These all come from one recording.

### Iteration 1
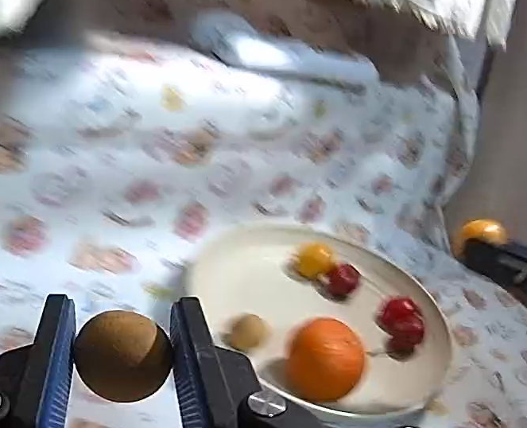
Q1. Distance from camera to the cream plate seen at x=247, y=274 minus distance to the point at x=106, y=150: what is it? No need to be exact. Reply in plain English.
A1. The cream plate seen at x=247, y=274 is more remote from the camera than the point at x=106, y=150 by 7 cm.

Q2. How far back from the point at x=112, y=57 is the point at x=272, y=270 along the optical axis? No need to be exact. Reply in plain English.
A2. The depth gap between the point at x=112, y=57 and the farther point at x=272, y=270 is 10 cm.


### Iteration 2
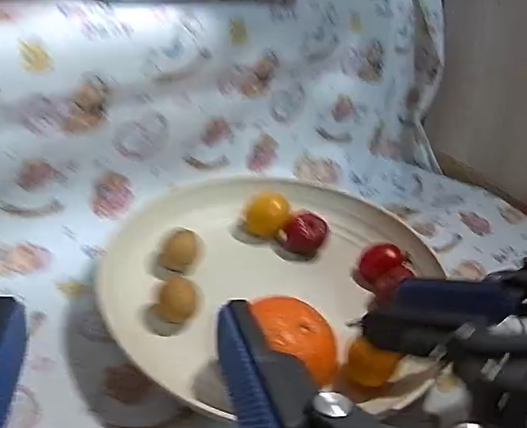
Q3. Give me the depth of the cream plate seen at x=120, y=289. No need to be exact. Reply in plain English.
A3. From the look of it, the cream plate seen at x=120, y=289 is 24 cm from the camera.

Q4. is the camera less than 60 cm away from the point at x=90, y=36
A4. Yes

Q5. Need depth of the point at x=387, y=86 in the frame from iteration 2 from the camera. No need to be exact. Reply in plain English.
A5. The estimated depth of the point at x=387, y=86 in the frame from iteration 2 from the camera is 44 cm.

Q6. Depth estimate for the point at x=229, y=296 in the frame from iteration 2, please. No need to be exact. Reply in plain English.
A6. The estimated depth of the point at x=229, y=296 in the frame from iteration 2 from the camera is 27 cm.


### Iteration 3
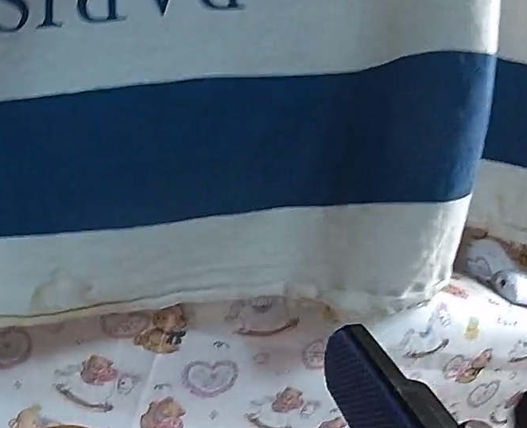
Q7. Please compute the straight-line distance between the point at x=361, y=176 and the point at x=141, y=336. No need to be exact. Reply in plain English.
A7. The point at x=361, y=176 and the point at x=141, y=336 are 16 cm apart.

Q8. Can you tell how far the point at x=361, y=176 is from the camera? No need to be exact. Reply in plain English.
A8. Along the camera's viewing axis, the point at x=361, y=176 is 22 cm out.

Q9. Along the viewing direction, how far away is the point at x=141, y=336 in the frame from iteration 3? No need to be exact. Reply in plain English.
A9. The estimated depth of the point at x=141, y=336 in the frame from iteration 3 from the camera is 28 cm.


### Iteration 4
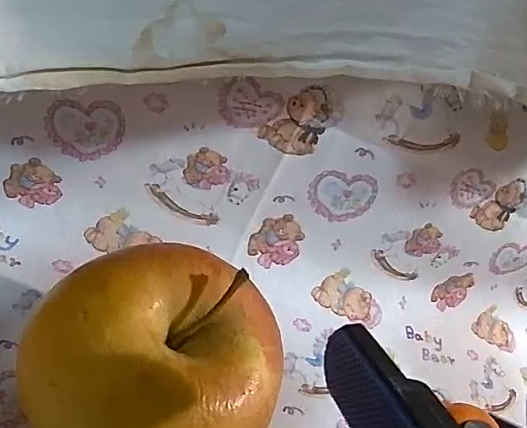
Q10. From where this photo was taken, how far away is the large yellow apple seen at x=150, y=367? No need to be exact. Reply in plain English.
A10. The large yellow apple seen at x=150, y=367 appears at a camera distance of 13 cm.

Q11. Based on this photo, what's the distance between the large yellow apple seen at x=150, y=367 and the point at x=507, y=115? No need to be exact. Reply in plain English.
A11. The direct distance between the large yellow apple seen at x=150, y=367 and the point at x=507, y=115 works out to 21 cm.

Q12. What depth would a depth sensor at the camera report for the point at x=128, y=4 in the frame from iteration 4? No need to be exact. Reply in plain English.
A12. Measured from the camera, the point at x=128, y=4 in the frame from iteration 4 is 14 cm away.


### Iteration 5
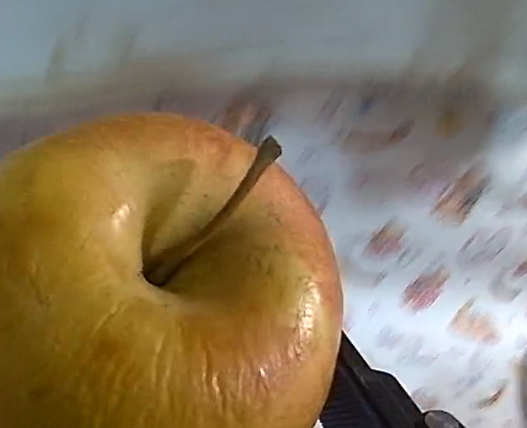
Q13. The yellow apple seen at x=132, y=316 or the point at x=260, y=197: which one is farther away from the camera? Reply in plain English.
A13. Comparing the point at x=260, y=197 and the yellow apple seen at x=132, y=316, the more distant object is the point at x=260, y=197.

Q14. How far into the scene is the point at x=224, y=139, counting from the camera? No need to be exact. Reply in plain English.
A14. The point at x=224, y=139 lies at roughly 10 cm from the camera.

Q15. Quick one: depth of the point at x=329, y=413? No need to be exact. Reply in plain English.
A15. The z-distance from the camera to the point at x=329, y=413 is 10 cm.

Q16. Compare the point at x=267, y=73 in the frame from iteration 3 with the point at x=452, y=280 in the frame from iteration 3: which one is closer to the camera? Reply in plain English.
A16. Between the point at x=267, y=73 in the frame from iteration 3 and the point at x=452, y=280 in the frame from iteration 3, the one closer to the camera is the point at x=267, y=73 in the frame from iteration 3.

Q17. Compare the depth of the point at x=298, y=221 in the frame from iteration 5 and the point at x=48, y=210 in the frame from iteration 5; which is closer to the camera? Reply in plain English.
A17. Between the point at x=298, y=221 in the frame from iteration 5 and the point at x=48, y=210 in the frame from iteration 5, the one that comes first in depth is the point at x=48, y=210 in the frame from iteration 5.

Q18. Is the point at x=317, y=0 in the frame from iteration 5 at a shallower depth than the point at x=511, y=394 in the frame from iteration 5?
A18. Yes

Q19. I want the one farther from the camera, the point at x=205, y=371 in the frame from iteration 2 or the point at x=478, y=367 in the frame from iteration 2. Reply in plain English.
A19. Checking the point at x=205, y=371 in the frame from iteration 2 against the point at x=478, y=367 in the frame from iteration 2, the farther from the camera turns out to be the point at x=205, y=371 in the frame from iteration 2.

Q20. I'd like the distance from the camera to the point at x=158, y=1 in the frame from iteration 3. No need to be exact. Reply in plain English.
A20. In camera coordinates, the point at x=158, y=1 in the frame from iteration 3 has a depth of 21 cm.

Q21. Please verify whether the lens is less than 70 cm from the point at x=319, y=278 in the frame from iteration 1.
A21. Yes

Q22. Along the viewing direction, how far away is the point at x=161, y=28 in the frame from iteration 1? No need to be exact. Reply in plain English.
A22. The distance between the camera and the point at x=161, y=28 in the frame from iteration 1 comes out to 37 cm.

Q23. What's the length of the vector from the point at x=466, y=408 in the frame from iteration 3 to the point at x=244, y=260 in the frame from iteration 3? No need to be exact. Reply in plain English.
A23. The distance from the point at x=466, y=408 in the frame from iteration 3 to the point at x=244, y=260 in the frame from iteration 3 is 30 cm.

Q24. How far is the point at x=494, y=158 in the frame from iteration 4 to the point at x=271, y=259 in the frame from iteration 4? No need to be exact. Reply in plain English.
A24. The point at x=271, y=259 in the frame from iteration 4 lies at a distance from the point at x=494, y=158 in the frame from iteration 4 of about 13 cm.

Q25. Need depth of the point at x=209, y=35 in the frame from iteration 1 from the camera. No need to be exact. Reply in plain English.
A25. The point at x=209, y=35 in the frame from iteration 1 sits 39 cm from the camera.

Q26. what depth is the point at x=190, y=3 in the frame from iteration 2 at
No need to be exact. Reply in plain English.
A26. The point at x=190, y=3 in the frame from iteration 2 sits 27 cm from the camera.

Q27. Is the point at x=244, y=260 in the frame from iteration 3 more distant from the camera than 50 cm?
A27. No

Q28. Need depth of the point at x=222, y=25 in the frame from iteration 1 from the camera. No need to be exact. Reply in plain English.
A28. The distance from the camera to the point at x=222, y=25 in the frame from iteration 1 is 41 cm.

